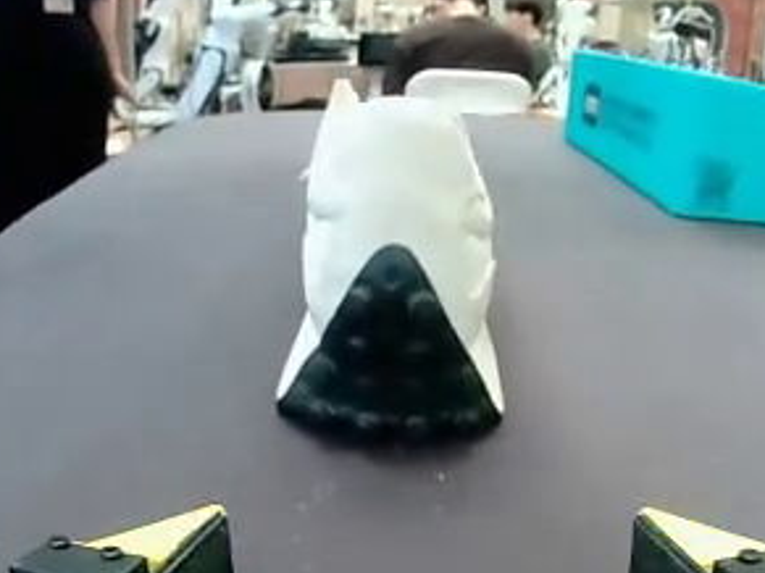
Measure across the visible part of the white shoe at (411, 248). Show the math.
Real span: about 12.0 cm
Edge pixels: (386, 436), (431, 103)
Span in the image = sqrt((431 - 386)^2 + (436 - 103)^2) = 336 px
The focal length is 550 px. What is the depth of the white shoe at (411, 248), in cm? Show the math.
Distance = focal length * real span / span in the image = 550 * 12.0 / 336 = 19.6 cm
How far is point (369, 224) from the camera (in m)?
0.18
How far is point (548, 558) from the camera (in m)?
0.16
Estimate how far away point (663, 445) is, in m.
0.21
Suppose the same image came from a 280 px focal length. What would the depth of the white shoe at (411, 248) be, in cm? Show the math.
Distance = focal length * real span / span in the image = 280 * 12.0 / 336 = 10.0 cm
